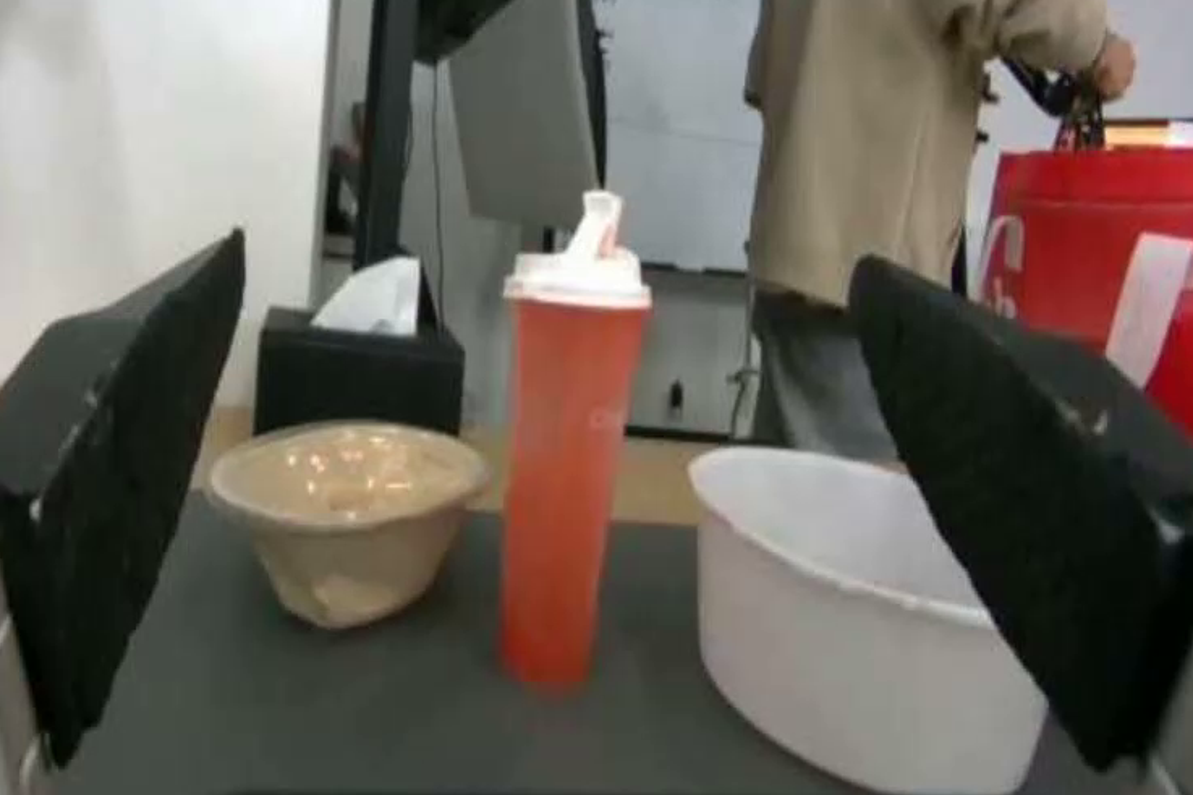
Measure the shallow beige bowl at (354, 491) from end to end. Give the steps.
Real size ≈ 13.2 cm
Edge pixels: (310, 427), (423, 591)
Size in pixels = √((423 - 310)² + (591 - 427)²) = 199 px
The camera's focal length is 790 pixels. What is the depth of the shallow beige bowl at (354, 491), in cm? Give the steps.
Distance from the camera = focal length × real size / size in pixels = 790 × 13.2 / 199 = 52.4 cm
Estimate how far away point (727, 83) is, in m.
2.89
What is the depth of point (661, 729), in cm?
43.9
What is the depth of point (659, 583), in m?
0.60
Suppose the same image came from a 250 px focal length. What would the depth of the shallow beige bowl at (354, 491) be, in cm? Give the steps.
Distance from the camera = focal length × real size / size in pixels = 250 × 13.2 / 199 = 16.6 cm
